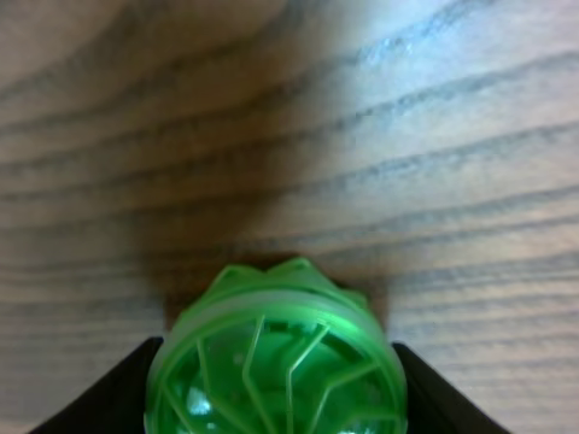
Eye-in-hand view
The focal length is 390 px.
How far into the scene is the spot at [164, 153], counting from the camera? -> Roughly 3.4 in.
What depth would a depth sensor at the camera report for the spot at [369, 212]? -> Roughly 3.6 in.
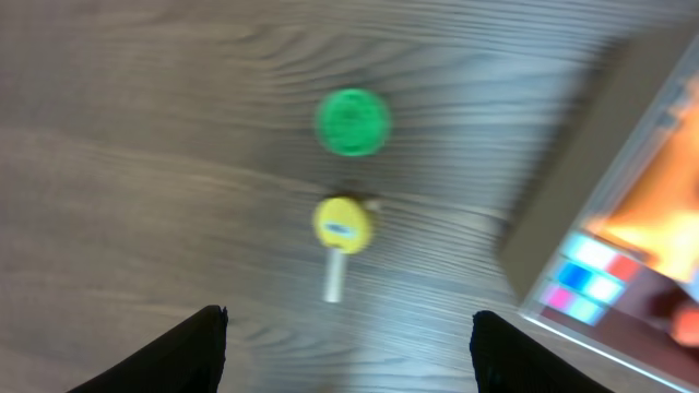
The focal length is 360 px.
How far into the scene is the spot at [180, 55], counting from the camera? -> Roughly 12.0 in.
What depth would a depth sensor at the camera report for the spot at [572, 19]? -> Roughly 9.9 in.
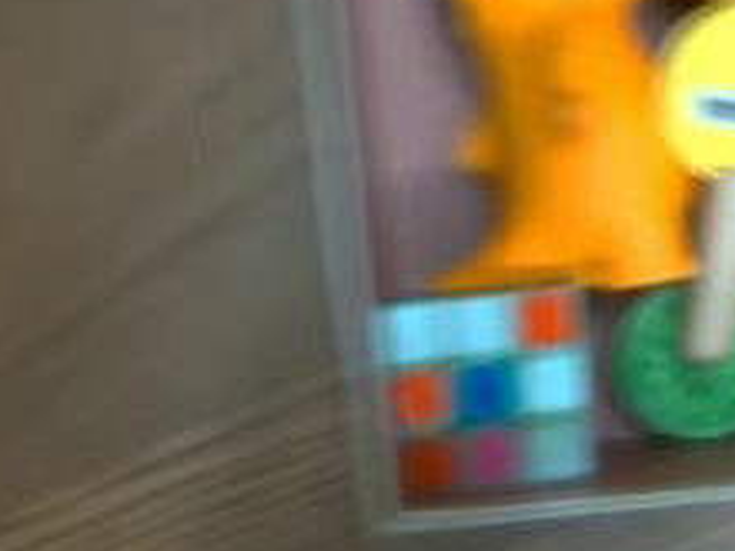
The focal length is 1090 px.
How far into the scene is the spot at [522, 482], counting from the camera? -> Roughly 12.1 in.
What depth would a depth sensor at the camera report for the spot at [696, 258]? -> Roughly 12.0 in.
